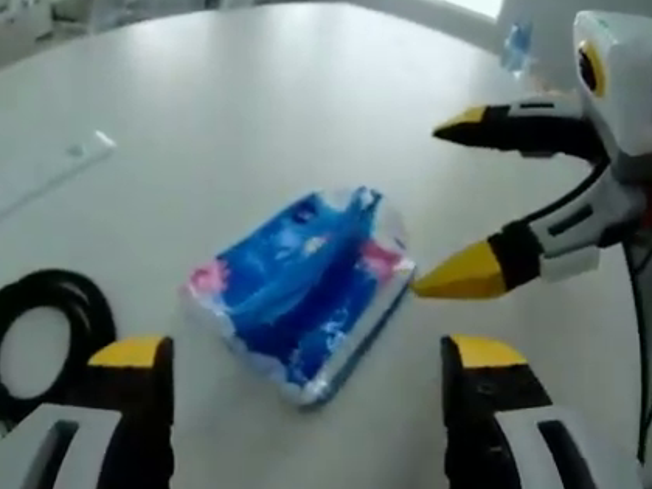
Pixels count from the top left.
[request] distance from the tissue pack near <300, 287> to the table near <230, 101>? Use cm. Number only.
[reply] 30.5
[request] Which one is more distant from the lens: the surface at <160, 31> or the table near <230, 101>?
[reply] surface at <160, 31>
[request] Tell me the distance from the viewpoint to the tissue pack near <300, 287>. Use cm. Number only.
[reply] 17.0
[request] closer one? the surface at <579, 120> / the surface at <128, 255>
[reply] surface at <579, 120>
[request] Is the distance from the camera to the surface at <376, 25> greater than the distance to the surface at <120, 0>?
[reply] no
